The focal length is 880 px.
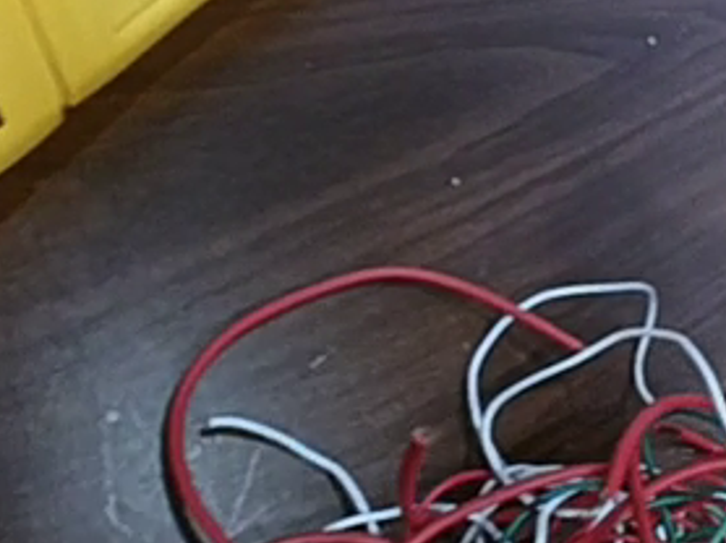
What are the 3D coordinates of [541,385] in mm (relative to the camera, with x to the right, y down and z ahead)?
(46, 30, 226)

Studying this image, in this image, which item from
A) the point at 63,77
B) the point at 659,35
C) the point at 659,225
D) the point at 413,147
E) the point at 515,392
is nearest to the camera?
the point at 63,77

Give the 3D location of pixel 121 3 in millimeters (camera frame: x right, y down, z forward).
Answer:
(-54, -58, 182)

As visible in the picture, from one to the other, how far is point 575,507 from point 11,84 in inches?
6.06

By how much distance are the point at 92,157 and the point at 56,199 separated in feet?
0.049

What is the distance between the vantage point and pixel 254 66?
0.235m

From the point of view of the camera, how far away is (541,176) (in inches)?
10.09

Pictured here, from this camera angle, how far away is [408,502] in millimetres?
197

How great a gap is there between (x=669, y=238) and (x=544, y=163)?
48mm

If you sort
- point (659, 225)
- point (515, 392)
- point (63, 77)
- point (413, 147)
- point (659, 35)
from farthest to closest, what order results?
1. point (659, 35)
2. point (659, 225)
3. point (413, 147)
4. point (515, 392)
5. point (63, 77)

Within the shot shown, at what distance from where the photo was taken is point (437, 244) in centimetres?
23.2

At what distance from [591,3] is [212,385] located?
19.9 cm

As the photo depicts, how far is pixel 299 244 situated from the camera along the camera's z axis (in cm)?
21.8

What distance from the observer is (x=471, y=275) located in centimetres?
23.2

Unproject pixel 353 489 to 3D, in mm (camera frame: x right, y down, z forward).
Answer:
(-2, 49, 195)

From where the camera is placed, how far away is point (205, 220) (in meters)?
0.211

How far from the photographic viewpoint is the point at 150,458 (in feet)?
0.602

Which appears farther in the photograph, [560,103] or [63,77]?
[560,103]

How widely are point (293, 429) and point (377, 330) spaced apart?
34mm

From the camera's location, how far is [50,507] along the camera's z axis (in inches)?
6.75

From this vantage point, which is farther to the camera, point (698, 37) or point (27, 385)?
point (698, 37)
